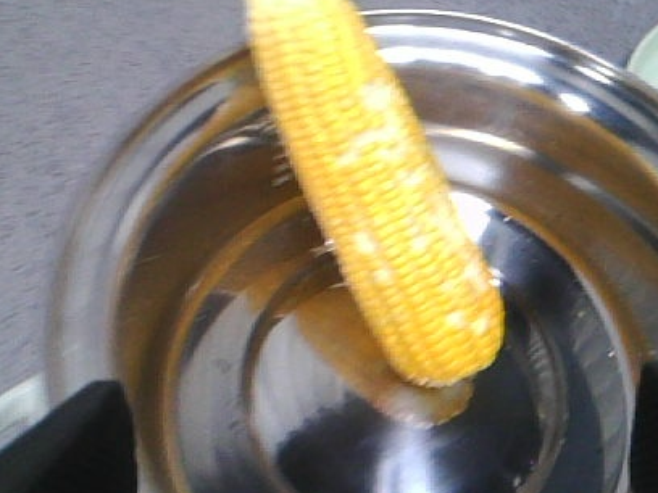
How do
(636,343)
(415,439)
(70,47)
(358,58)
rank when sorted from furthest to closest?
(70,47) → (415,439) → (636,343) → (358,58)

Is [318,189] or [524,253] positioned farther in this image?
[524,253]

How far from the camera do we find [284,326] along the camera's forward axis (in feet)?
1.13

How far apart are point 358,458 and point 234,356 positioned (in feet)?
0.21

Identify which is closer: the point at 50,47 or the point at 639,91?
the point at 639,91

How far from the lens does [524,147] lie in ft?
1.06

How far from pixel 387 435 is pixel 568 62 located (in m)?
0.16

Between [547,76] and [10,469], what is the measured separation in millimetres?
255

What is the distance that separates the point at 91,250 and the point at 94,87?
0.20 metres

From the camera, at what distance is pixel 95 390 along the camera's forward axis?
11.0cm

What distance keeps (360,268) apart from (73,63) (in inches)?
9.88

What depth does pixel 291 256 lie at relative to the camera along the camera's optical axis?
1.132ft

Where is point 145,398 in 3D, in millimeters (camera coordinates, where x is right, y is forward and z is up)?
(-61, 274, -51)

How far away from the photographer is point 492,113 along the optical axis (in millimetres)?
316

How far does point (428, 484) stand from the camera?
0.31m

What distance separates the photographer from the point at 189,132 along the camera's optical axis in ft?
0.92

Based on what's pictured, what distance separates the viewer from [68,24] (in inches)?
17.96

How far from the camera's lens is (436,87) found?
0.31 metres

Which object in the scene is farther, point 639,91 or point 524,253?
point 524,253

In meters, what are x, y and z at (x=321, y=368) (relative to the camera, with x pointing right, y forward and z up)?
(-0.003, 0.340, -0.052)

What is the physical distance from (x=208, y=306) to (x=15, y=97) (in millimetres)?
195

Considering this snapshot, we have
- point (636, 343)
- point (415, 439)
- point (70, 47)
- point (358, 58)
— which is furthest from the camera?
point (70, 47)

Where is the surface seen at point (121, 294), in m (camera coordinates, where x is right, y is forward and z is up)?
(-0.065, 0.258, -0.015)
